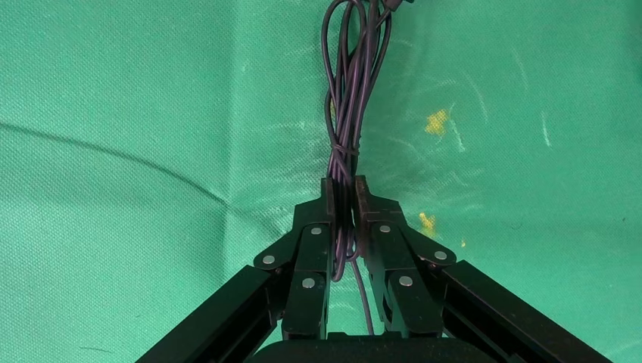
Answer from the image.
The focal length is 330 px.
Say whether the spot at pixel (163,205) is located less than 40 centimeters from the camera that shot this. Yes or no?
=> Yes
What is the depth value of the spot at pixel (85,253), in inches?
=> Approximately 6.6 inches
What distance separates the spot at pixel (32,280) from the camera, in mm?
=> Approximately 166 millimeters
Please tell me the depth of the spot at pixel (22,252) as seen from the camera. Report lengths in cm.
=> Approximately 16.3 centimeters
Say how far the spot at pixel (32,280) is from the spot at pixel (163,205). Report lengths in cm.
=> Approximately 7.5 centimeters
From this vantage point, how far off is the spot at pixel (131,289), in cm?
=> Approximately 17.5 centimeters
